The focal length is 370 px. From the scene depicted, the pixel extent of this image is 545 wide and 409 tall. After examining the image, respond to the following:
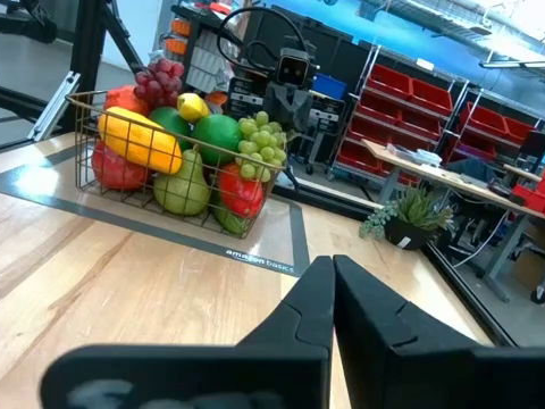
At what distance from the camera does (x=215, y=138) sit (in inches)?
19.59

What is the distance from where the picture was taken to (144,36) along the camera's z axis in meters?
5.028

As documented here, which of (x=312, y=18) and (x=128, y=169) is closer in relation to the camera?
(x=128, y=169)

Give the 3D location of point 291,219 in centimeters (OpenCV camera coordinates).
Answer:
(3.5, 2.8, 65.9)

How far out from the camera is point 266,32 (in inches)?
165.71

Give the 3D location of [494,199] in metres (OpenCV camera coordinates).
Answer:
(1.585, -0.037, 2.517)

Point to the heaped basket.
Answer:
(89, 148)

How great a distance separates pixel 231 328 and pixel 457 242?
3.370 metres

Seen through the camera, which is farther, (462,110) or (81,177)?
(462,110)

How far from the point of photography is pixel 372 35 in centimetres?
465.6

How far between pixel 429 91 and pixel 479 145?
969 mm

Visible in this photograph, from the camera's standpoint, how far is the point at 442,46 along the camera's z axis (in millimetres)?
4636

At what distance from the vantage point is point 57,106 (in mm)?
652

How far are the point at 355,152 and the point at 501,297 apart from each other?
2.303 meters

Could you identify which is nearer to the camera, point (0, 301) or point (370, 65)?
point (0, 301)

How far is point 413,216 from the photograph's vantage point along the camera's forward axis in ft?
2.186

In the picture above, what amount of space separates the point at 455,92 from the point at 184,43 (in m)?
3.447

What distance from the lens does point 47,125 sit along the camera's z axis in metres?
0.636
